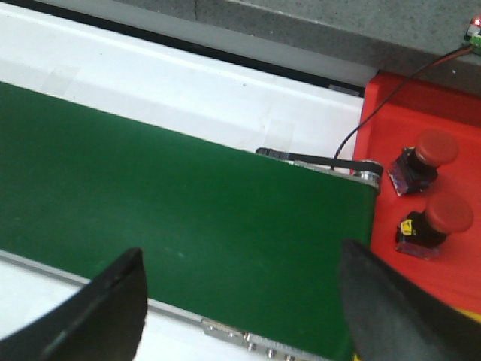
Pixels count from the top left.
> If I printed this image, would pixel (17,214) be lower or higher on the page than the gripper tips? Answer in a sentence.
Pixel (17,214) is higher in the image.
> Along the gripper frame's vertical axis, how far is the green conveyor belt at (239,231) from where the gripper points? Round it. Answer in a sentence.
The up/down offset of the green conveyor belt at (239,231) from the tool axis, in the gripper's frame, is 8 centimeters down.
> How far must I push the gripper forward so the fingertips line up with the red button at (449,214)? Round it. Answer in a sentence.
Ignoring sideways offset, the red button at (449,214) is ahead of the fingertips along the gripper's pointing direction by 18 centimeters.
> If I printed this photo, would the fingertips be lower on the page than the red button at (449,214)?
Yes.
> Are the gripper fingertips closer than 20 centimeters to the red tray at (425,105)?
no
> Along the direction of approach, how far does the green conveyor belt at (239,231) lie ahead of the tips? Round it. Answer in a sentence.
To be level with the green conveyor belt, the gripper must still advance 17 centimeters.
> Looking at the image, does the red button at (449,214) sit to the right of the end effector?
yes
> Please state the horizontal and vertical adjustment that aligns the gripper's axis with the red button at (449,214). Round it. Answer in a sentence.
To center the red button at (449,214) on the tool axis, the gripper moves 17 centimeters right and 7 centimeters down.
